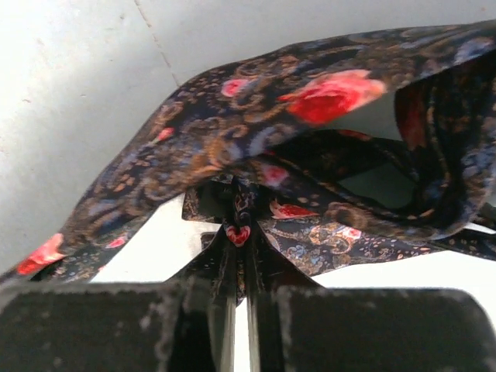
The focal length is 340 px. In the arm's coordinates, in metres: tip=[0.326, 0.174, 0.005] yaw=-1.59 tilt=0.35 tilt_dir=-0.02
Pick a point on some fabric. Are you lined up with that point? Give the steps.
Fabric: at (233, 137)
Going straight down, the gripper lands at: (240, 225)
Gap right in the image ≈ 0.000 m
Gap up in the image ≈ 0.058 m
Image right, in the arm's axes = (cos(yaw), sin(yaw)) = (cos(-1.59), sin(-1.59)) = (-0.019, -1.000)
Image up, in the arm's axes = (-sin(yaw), cos(yaw)) = (1.000, -0.019)
Move = gap right × image right + gap up × image up = 0.000 × (-0.019, -1.000) + 0.058 × (1.000, -0.019) = (0.058, -0.001) m
New position = tip + move = (0.326, 0.174) + (0.058, -0.001) = (0.384, 0.173) m
Distance to move = √(0.058² + (-0.001)²) = 0.058 m
Lined up (within 0.02 m)? 0.058 ≥ 0.02, so no
